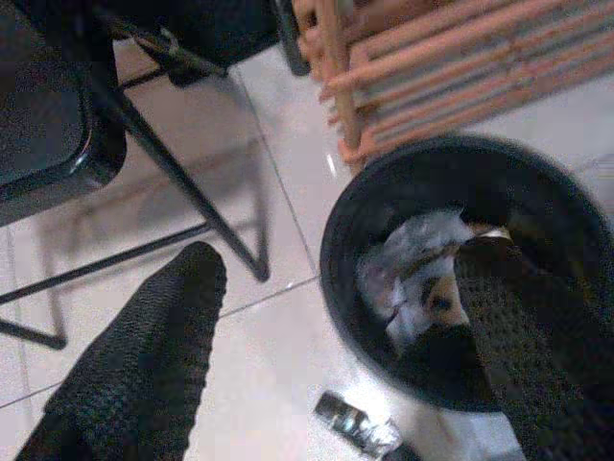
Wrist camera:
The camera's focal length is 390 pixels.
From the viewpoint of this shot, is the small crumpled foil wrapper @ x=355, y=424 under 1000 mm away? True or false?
True.
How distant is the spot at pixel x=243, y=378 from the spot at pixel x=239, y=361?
28 mm.
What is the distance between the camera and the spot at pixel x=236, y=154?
718 mm.
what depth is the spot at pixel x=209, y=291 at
87 mm.
